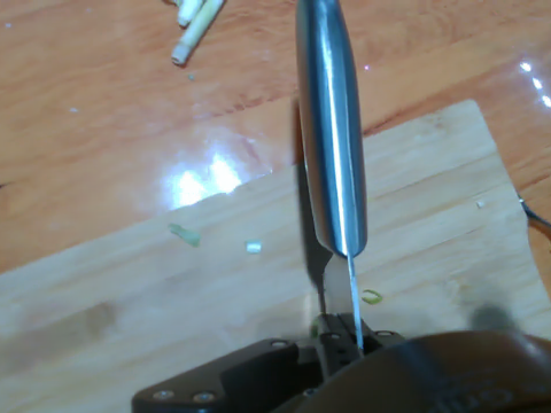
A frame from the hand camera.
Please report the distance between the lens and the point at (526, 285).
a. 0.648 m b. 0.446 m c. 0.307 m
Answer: c
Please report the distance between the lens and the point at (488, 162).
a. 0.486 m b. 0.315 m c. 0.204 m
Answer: b
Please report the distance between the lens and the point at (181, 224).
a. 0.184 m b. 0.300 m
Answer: b
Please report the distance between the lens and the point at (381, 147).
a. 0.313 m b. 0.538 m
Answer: a
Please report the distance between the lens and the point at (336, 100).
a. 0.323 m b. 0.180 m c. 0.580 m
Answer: b
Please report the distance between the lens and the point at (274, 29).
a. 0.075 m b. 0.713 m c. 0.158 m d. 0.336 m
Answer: d
